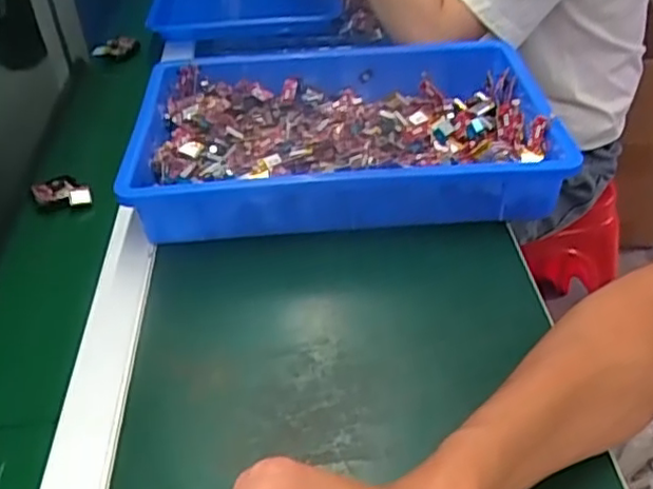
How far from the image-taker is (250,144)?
2.125 ft

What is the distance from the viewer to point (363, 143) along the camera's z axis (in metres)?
0.63

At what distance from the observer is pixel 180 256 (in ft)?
1.88

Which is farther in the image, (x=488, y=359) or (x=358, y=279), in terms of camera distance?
(x=358, y=279)

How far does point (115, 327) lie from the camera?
0.56 m

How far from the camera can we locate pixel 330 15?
2.887 ft

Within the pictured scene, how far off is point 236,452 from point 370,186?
0.23 metres

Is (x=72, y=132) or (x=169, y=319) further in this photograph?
(x=72, y=132)

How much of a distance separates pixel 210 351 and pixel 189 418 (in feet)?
0.20

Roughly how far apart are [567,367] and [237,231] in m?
0.29

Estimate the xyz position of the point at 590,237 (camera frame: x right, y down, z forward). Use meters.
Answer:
(0.429, -0.011, 1.127)

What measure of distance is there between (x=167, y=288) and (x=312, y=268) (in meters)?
0.12

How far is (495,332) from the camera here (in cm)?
50.1

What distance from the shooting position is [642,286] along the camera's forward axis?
424mm

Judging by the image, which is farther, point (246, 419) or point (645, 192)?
point (645, 192)

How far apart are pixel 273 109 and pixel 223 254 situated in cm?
20.0

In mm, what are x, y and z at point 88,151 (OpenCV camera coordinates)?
(-393, -154, 1142)

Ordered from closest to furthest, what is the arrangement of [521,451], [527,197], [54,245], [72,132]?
1. [521,451]
2. [527,197]
3. [54,245]
4. [72,132]

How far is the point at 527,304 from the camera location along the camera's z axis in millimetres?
512

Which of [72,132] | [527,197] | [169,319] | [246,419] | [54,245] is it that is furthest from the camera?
[72,132]

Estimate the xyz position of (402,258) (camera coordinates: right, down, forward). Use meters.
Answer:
(0.062, 0.012, 0.566)

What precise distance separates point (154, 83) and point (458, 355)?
407mm

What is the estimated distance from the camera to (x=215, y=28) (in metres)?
0.86
